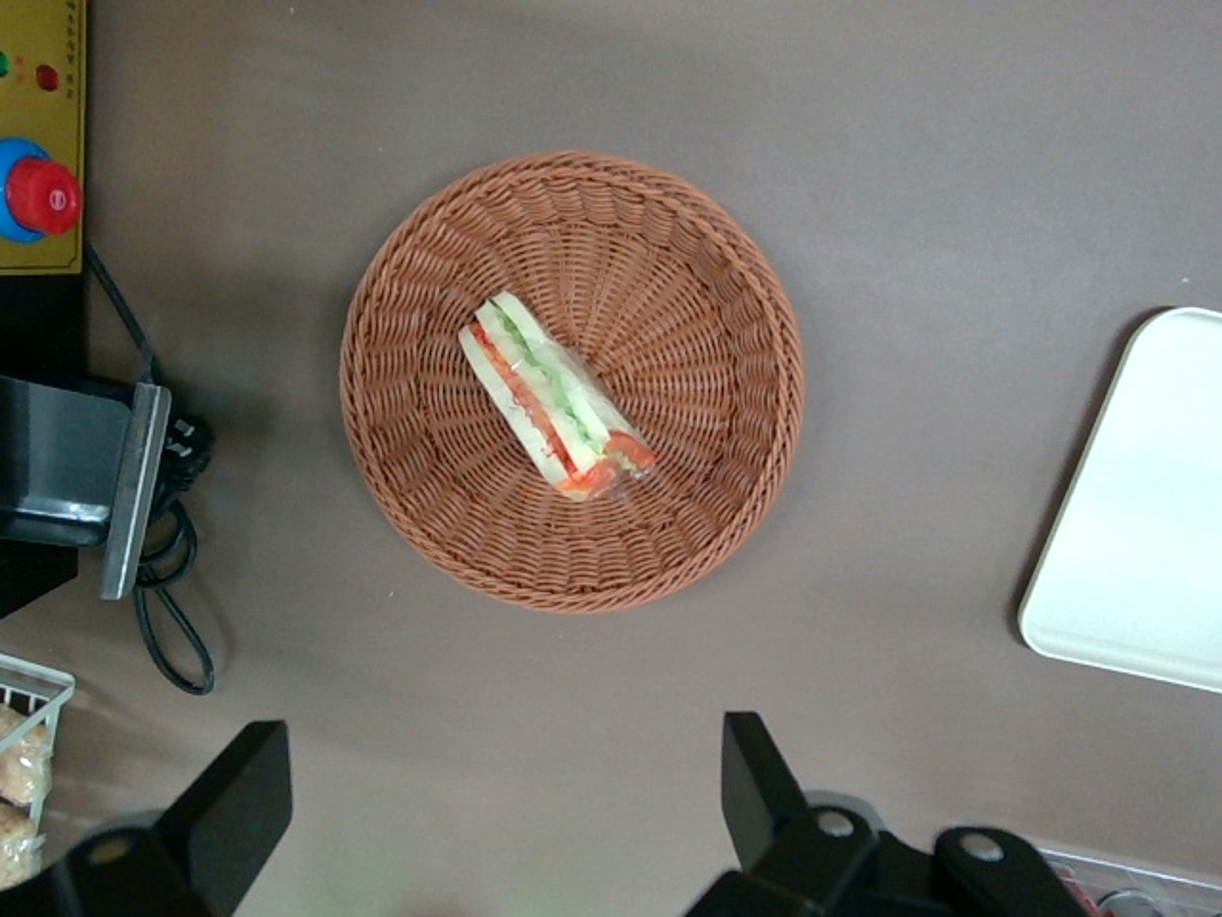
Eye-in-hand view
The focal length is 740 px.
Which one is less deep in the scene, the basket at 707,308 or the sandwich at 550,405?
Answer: Looks like the sandwich.
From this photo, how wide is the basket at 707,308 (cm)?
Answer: 29.2 cm
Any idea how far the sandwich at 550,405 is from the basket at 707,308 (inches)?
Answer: Roughly 5.5 in in a straight line.
